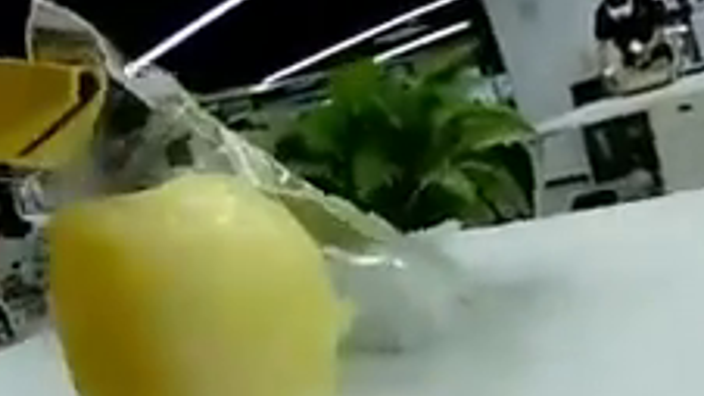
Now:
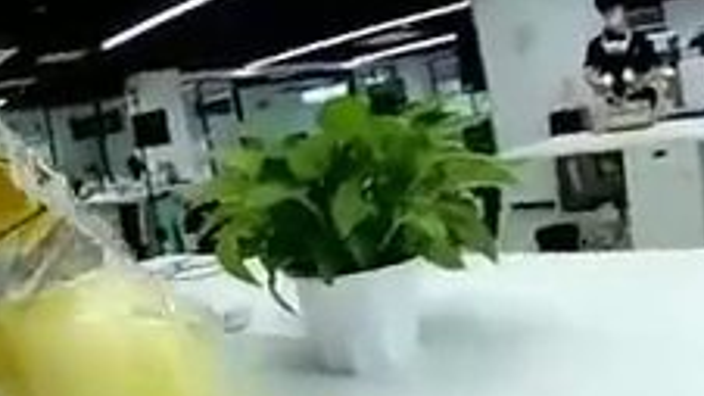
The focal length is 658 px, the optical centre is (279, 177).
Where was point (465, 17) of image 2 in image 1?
[474, 2]
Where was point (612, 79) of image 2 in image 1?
[627, 46]
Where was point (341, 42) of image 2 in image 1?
[353, 44]
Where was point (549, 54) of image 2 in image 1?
[559, 19]
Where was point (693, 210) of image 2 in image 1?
out of view
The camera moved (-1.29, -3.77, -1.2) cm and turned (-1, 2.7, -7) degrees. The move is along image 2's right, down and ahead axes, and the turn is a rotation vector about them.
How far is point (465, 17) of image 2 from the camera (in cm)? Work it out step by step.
Match in image 1: (474, 2)
Lens distortion: too large to triangulate
Depth ≈ 572.3 cm
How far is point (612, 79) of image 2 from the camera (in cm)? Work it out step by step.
Match in image 1: (627, 46)
Lens distortion: too large to triangulate
Depth ≈ 363.2 cm
